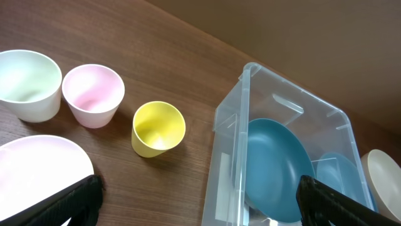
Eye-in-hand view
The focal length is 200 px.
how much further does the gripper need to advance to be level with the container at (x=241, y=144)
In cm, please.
16.2 centimetres.
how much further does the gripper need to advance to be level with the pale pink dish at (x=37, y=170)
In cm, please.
13.9 centimetres.
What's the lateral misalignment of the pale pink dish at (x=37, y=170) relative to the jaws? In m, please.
0.220 metres to the left.
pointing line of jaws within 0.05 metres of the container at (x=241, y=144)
Nope
